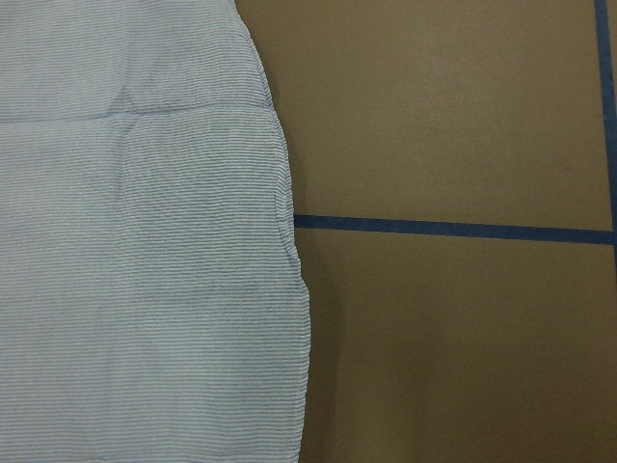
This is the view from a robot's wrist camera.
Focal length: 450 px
Prompt: depth check: the spot at pixel x=551, y=312 beyond the spot at pixel x=90, y=98? Answer yes or no.
Response: no

Prompt: The spot at pixel x=144, y=223 is how far from the camera? Roughly is fine.
Response: around 326mm

Prompt: How far does the spot at pixel x=348, y=260 lie from the point of view of this shot? Roughly is fine.
Response: around 324mm

Prompt: What distance separates the spot at pixel x=161, y=433 from the camera? Roughly is fine.
Response: around 300mm

